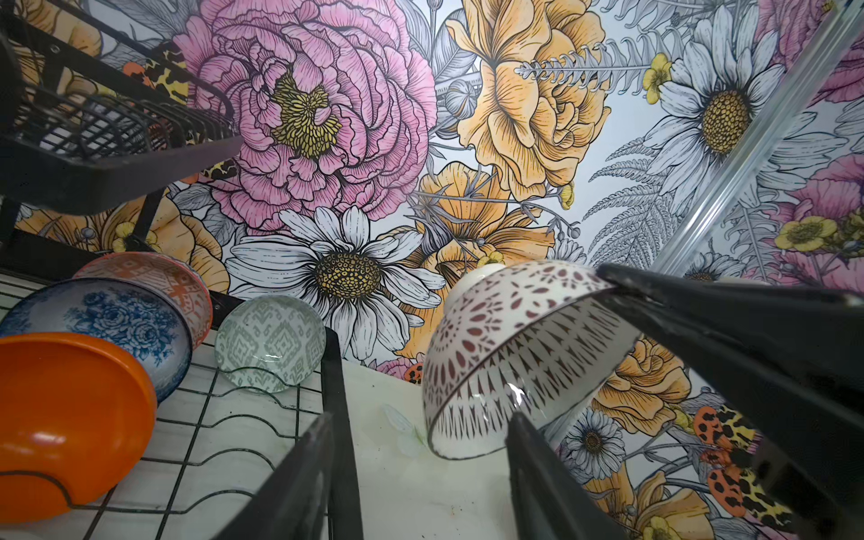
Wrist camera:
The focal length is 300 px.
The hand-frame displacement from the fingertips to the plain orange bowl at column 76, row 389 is 22.3 cm to the left, 6.9 cm down and 7.7 cm forward.
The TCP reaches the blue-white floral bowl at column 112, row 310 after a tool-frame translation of 27.5 cm to the left, 7.0 cm down and 15.9 cm forward.
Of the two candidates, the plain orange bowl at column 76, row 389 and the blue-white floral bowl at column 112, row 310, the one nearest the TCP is the plain orange bowl.
